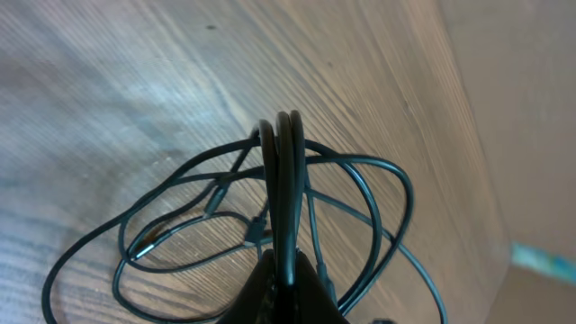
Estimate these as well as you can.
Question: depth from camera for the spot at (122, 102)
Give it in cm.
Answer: about 23.2 cm

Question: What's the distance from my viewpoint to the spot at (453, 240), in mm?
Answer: about 604 mm

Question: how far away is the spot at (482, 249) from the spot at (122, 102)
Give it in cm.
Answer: about 80.8 cm

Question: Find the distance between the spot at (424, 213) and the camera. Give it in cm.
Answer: about 52.3 cm

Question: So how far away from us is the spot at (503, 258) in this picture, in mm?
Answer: about 796 mm

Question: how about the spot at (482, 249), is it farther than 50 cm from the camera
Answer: yes

